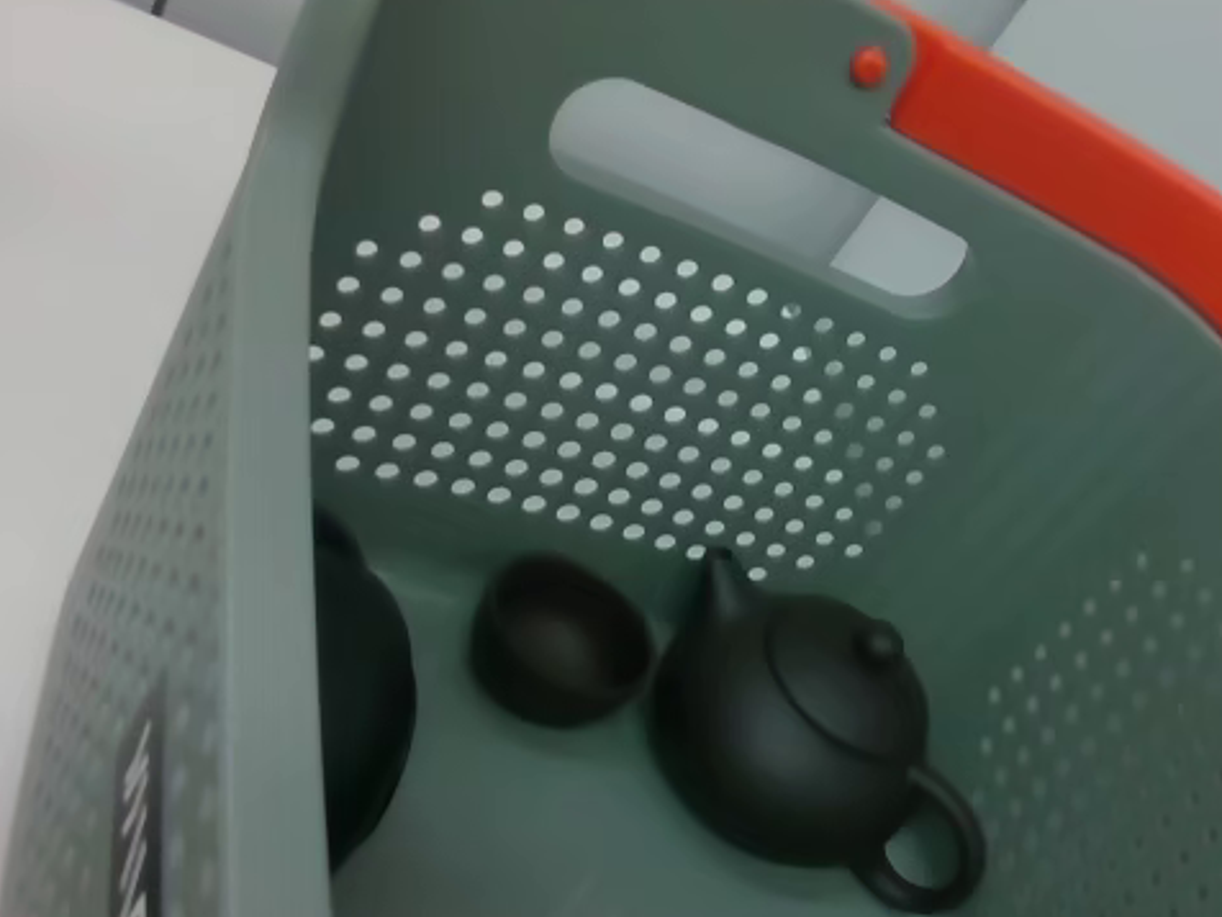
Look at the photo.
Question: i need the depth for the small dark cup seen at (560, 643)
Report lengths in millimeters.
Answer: About 412 mm.

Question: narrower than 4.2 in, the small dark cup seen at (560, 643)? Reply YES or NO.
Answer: YES

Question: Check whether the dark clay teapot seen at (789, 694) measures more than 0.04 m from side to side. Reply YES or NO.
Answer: YES

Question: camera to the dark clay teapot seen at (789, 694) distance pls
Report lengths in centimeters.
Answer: It's roughly 40.3 cm from the lens.

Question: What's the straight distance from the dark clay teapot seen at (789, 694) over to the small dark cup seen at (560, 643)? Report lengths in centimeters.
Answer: Best guess: 6.3 cm.

